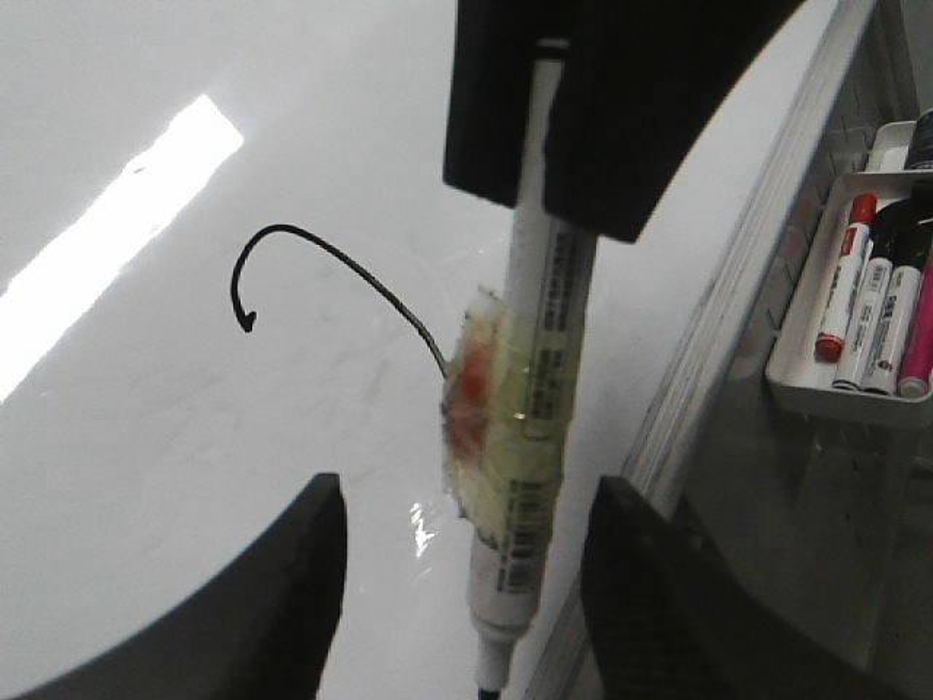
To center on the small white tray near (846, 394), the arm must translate right.
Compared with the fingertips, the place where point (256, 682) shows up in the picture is lower.
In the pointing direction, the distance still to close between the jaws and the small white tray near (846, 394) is 26.8cm.
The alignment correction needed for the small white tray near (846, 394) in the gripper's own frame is 21.8cm right and 11.0cm down.
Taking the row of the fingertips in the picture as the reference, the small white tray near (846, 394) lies above it.
